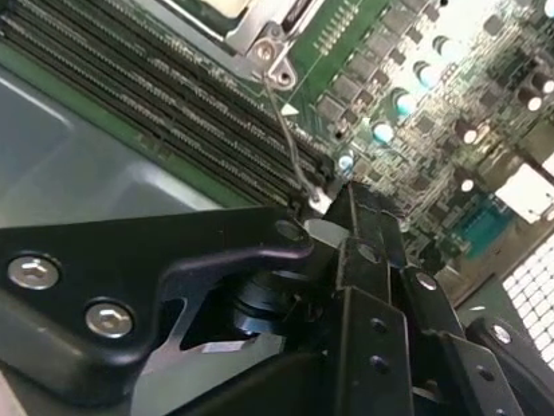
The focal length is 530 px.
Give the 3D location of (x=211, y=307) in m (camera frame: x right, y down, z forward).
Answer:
(-0.013, 0.020, 0.107)

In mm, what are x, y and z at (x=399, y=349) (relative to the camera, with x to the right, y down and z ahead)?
(20, 23, 85)

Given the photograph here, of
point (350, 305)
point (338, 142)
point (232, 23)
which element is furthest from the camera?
point (338, 142)

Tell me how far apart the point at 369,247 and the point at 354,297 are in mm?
30

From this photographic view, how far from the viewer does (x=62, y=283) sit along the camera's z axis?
73 mm

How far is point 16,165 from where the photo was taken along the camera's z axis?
0.774 feet

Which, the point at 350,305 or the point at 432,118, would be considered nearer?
the point at 350,305

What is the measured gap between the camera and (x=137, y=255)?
0.278 feet

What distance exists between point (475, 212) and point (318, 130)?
0.08m

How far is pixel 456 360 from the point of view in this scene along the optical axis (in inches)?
3.49

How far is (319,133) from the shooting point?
0.23 meters

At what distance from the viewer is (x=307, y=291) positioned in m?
0.11

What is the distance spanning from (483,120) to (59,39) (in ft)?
0.57

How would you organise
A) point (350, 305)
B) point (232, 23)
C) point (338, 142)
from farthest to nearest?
point (338, 142) > point (232, 23) > point (350, 305)

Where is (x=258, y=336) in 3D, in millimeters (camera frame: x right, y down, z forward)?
(-4, 26, 109)

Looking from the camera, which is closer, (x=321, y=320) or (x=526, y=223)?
(x=321, y=320)

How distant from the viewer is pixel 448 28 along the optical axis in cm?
20.8

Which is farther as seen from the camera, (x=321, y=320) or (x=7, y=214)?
(x=7, y=214)

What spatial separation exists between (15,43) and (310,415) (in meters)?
0.20

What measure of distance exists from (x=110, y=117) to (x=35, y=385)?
17.7cm

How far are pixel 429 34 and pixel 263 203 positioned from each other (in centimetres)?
9.9

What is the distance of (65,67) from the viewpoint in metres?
0.22

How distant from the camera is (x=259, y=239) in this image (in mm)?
103
